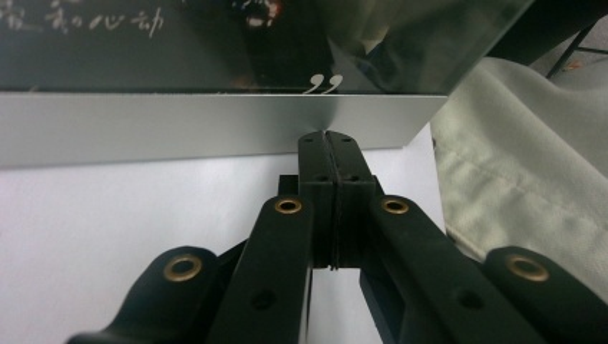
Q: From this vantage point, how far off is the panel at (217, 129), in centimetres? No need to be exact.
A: 9 cm
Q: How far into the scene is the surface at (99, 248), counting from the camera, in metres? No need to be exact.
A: 0.09 m
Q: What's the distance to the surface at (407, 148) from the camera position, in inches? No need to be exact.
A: 5 in
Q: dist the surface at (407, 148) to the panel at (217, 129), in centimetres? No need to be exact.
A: 8 cm
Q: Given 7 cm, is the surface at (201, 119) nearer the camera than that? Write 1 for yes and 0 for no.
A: 0
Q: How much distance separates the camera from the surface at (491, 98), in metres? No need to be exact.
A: 0.17 m
